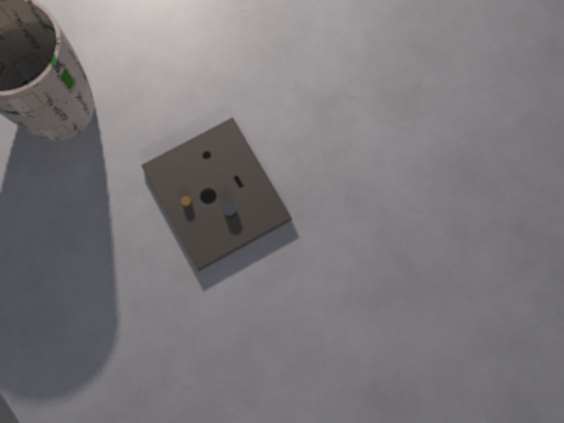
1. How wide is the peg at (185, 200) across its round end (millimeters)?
9 millimeters
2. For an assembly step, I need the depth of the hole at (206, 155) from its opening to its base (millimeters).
4 millimeters
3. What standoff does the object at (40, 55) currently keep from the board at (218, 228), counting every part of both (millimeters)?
69 millimeters
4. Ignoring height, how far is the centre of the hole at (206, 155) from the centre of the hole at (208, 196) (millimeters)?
40 millimeters
